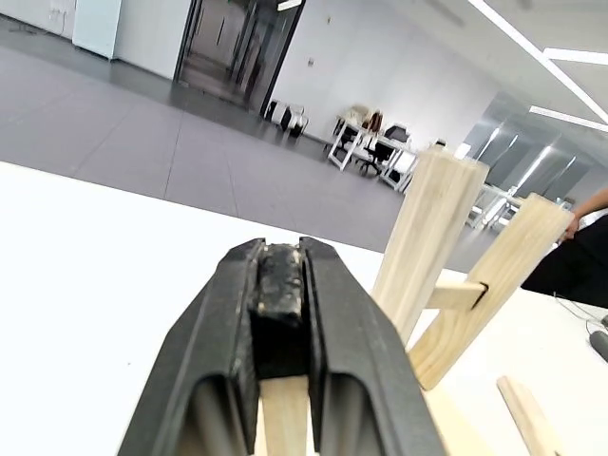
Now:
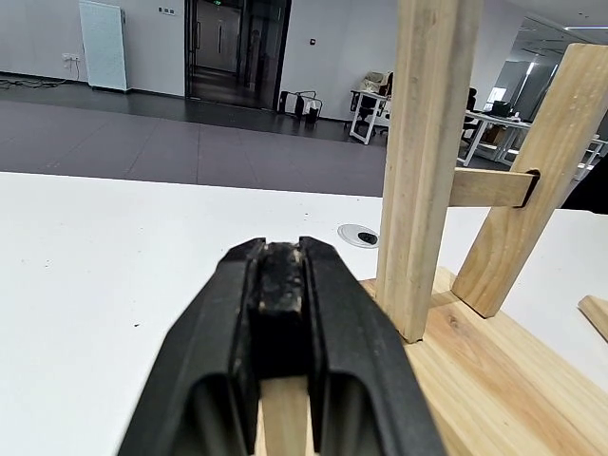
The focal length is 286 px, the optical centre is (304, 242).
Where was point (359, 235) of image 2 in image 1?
hidden
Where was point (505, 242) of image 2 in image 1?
[454, 333]
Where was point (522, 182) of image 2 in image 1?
[475, 294]
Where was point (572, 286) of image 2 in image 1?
[497, 362]
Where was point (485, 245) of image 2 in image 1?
[438, 330]
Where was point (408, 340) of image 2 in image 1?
hidden
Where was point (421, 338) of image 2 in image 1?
hidden
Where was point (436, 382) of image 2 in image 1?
hidden
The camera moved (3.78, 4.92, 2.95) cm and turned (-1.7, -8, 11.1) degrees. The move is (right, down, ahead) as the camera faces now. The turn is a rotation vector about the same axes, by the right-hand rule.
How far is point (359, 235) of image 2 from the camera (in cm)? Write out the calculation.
In image 1: hidden, so can't triangulate
Estimated depth ≈ 38.2 cm
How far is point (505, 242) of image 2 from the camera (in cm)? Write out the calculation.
In image 1: (454, 333)
Lens distortion: small
Corrected for the turn = (454, 333) rotated by (1.7, 8, -11.1) degrees = (523, 295)
Disparity in y = 295 - 242 = 53 px
Pixels from centre = 295 - 242 = 53 px
Depth = (focal length * move down - pixels from centre * move ahead) / disparity = (286 * 4.92 - 53 * 2.95) / 53 = (1407.12 - 156.35) / 53 = 1250.77 / 53 = 23.6 cm
